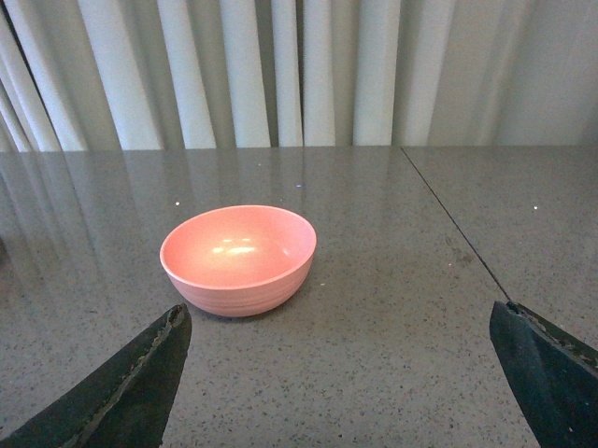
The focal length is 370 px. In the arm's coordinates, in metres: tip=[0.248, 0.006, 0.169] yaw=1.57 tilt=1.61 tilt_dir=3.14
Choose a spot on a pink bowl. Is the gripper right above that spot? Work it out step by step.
Pink bowl: pixel (237, 260)
Spot straight below the gripper: below the picture
Error right in the picture ≈ -0.076 m
Error up in the picture ≈ 0.242 m
Picture right, in the arm's axes = (cos(yaw), sin(yaw)) = (cos(1.57), sin(1.57)) = (0.001, 1.000)
Picture up, in the arm's axes = (-sin(yaw), cos(yaw)) = (-1.000, 0.001)
Move = error right × picture right + error up × picture up = -0.076 × (0.001, 1.000) + 0.242 × (-1.000, 0.001) = (-0.242, -0.076) m
Target = tip + move = (0.248, 0.006) + (-0.242, -0.076) = (0.006, -0.070) m
Length of the move = √((-0.242)² + (-0.076)²) = 0.254 m
Lined up (within 0.02 m)? 0.254 ≥ 0.02, so no
